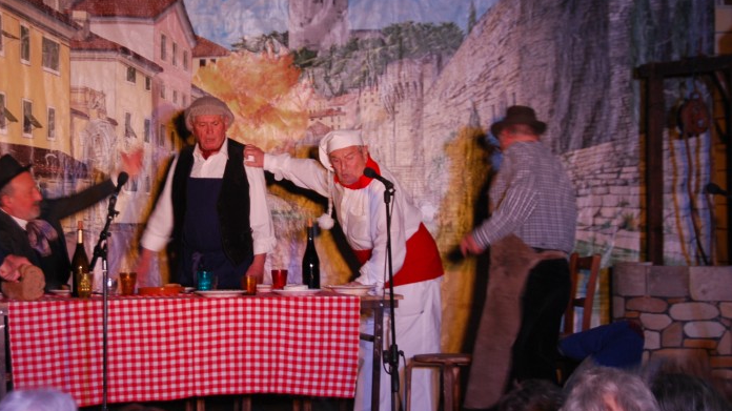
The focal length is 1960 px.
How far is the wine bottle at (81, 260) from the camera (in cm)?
859.8
